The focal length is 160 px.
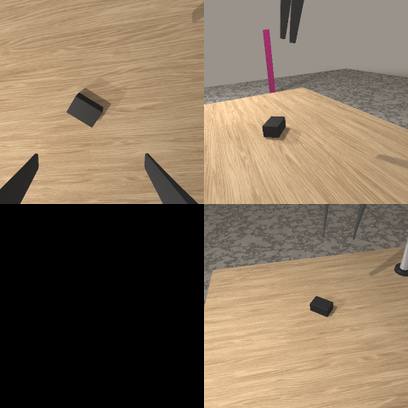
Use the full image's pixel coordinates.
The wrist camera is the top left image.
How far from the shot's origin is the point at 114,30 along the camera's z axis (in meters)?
0.395

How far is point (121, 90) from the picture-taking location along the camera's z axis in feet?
1.437

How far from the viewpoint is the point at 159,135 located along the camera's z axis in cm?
46.9

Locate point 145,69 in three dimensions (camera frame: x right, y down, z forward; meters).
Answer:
(0.111, -0.083, 0.418)

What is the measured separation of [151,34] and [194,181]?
1.493 ft

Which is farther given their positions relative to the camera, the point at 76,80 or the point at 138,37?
the point at 76,80

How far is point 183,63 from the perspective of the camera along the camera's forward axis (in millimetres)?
407

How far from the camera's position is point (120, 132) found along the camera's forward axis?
47.5 centimetres

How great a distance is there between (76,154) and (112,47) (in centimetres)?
34.3

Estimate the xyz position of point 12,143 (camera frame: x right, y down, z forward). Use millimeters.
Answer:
(-296, 138, 516)

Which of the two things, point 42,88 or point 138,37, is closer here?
point 138,37

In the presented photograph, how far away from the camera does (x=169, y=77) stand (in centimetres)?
42.0

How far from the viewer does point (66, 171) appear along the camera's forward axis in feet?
1.748

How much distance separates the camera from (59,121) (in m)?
0.479

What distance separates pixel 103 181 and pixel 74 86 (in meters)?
0.334

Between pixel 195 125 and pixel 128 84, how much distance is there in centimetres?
21.8
